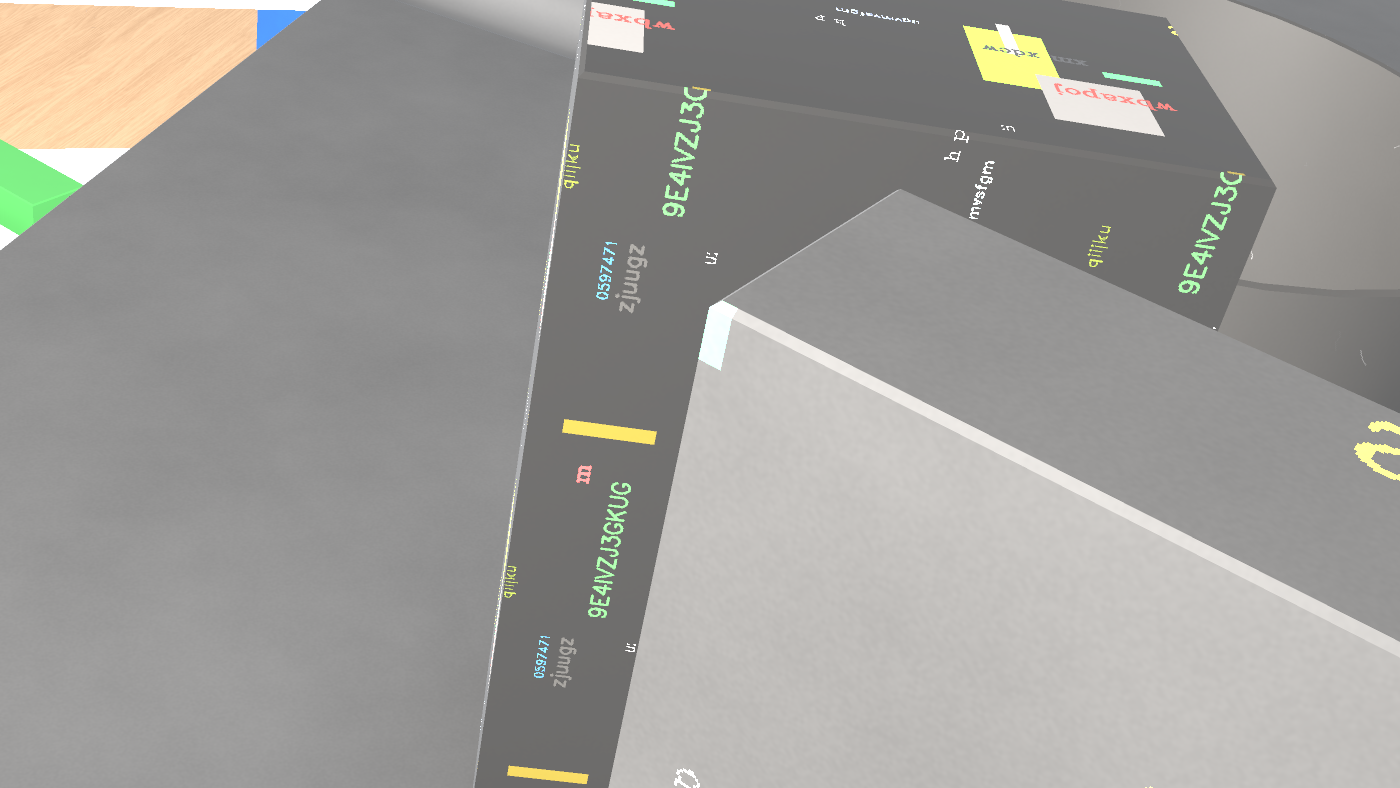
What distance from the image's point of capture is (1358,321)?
0.36 metres

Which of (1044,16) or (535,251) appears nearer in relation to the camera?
(1044,16)

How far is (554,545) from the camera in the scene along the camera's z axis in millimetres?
282

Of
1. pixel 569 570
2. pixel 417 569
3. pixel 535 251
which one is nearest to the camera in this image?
pixel 569 570

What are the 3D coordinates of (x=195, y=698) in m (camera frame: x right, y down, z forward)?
(-0.108, 0.065, 0.358)

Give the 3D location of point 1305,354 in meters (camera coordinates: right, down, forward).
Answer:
(0.130, -0.009, 0.361)

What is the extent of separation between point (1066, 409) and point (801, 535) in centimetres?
2.8

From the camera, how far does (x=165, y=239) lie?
1.664ft

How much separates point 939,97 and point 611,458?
77 mm

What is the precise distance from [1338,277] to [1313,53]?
67 millimetres

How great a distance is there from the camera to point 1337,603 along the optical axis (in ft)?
0.44

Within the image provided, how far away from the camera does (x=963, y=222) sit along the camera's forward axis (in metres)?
0.18

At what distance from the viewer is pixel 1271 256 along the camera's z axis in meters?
0.52

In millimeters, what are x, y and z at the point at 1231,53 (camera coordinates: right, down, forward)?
(162, -104, 512)

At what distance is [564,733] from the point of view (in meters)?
0.31

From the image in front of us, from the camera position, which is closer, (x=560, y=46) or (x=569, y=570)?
(x=569, y=570)

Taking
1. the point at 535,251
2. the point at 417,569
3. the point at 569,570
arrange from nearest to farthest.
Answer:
the point at 569,570
the point at 417,569
the point at 535,251

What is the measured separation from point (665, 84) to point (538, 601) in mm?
98

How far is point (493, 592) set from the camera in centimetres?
40.3

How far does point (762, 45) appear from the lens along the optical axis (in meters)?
0.25

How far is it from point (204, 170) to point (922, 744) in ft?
1.43

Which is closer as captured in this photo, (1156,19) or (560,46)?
(1156,19)
